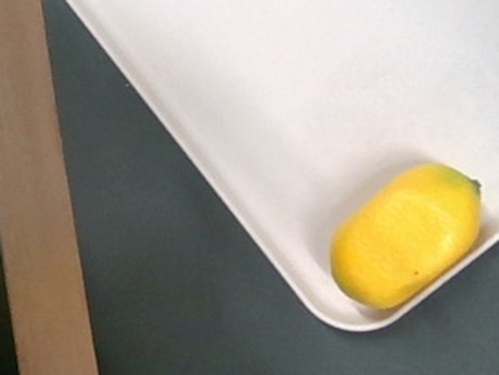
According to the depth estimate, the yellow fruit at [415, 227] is 329 mm from the camera.
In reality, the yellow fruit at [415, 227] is 47 mm wide.
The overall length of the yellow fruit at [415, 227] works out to 80 mm.
